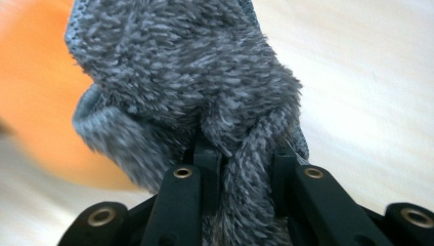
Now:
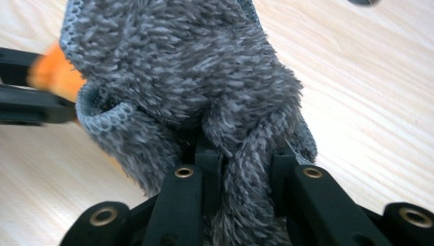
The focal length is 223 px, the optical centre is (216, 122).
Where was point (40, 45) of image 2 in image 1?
out of view
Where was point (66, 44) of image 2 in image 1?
moved
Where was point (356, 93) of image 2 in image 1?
[310, 49]
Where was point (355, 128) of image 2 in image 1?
[311, 85]
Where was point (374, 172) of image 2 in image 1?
[332, 127]
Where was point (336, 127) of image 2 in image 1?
hidden
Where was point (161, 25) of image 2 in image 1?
moved
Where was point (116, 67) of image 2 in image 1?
moved
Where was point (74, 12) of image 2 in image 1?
moved
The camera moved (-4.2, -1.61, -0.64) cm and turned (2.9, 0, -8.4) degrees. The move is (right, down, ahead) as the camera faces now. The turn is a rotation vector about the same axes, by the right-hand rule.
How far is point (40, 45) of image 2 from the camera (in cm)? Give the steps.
In image 1: out of view, so can't triangulate
Depth by eye: about 22.6 cm
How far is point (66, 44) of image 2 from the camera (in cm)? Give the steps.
In image 1: it moved, so can't triangulate
Depth by eye: about 7.2 cm
